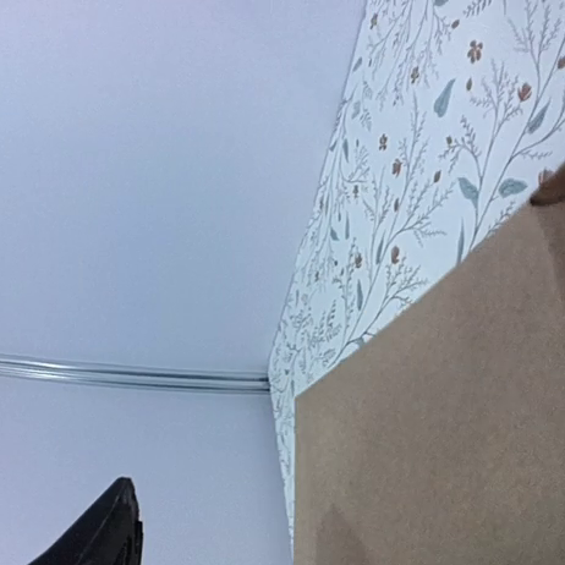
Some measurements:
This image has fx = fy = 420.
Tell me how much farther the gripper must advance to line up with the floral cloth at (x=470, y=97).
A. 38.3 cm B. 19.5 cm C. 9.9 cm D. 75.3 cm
B
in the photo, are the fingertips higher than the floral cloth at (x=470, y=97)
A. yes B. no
B
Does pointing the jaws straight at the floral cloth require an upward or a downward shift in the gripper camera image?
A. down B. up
B
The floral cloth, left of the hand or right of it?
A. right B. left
A
